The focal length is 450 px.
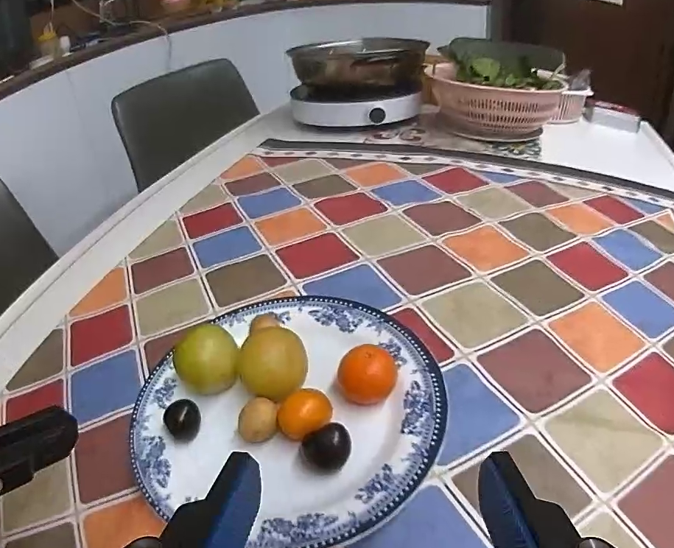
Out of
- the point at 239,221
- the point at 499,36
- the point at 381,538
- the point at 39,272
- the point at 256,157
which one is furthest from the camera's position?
the point at 499,36

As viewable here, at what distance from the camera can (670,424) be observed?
0.25 meters

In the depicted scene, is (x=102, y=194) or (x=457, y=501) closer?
(x=457, y=501)

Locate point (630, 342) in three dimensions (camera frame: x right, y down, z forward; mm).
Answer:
(249, 51, 324)

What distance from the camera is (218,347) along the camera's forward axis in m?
0.30

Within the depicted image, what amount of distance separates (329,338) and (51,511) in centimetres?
25.3

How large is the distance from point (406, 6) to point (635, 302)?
68.51 inches

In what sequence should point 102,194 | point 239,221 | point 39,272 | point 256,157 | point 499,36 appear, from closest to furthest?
1. point 239,221
2. point 256,157
3. point 39,272
4. point 102,194
5. point 499,36

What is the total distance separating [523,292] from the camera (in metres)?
0.39

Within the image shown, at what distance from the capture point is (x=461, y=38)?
48.16 inches

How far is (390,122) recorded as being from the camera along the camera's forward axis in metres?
0.83

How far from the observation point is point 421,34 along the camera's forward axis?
5.608 feet

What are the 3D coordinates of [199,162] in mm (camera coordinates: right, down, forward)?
(-238, -197, 748)

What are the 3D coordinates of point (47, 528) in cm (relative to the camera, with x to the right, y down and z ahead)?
(-20.6, 16.5, 23.1)

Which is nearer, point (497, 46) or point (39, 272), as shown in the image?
point (39, 272)

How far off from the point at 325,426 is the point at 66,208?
1.07 metres

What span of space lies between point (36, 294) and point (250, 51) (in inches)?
58.22

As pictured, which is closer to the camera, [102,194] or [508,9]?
[102,194]

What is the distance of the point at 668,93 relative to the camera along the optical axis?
1.73m

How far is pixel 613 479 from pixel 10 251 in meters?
0.99

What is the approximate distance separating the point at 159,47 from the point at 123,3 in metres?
0.43

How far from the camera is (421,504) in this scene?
236 millimetres

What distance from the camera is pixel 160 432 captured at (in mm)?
284
